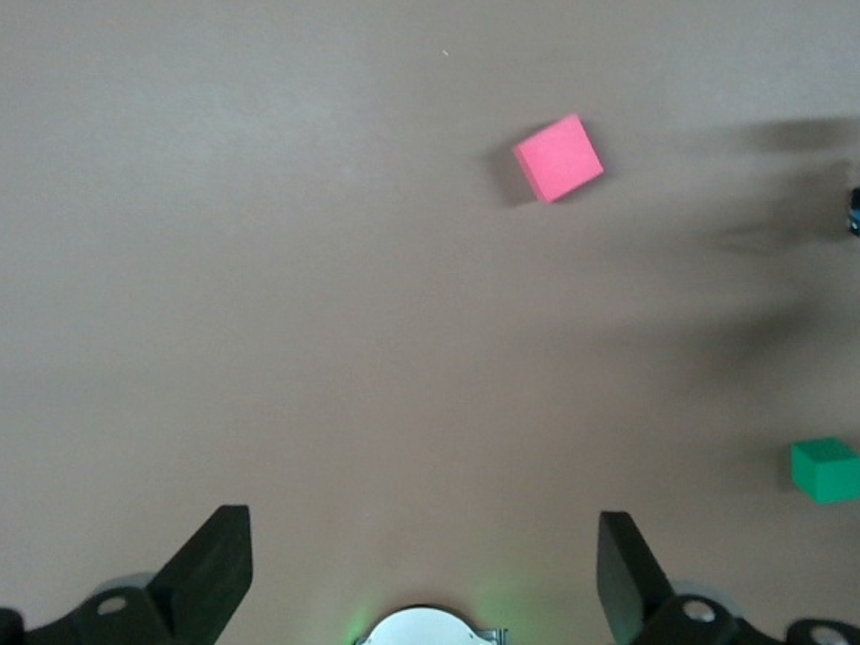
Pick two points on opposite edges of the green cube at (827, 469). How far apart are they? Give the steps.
Physical span ≈ 7.2 cm
Opposite edges: (827, 438), (827, 502)
Apparent span = 502 - 438 = 64 px
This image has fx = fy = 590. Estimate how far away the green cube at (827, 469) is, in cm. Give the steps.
Distance from the camera = focal length · physical span / apparent span = 590 · 7.2 / 64 = 66.4 cm
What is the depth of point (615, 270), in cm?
62.6
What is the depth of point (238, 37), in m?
0.56
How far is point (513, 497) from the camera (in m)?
0.69
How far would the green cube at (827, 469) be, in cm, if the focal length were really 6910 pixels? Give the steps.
Distance from the camera = focal length · physical span / apparent span = 6910 · 7.2 / 64 = 777.4 cm
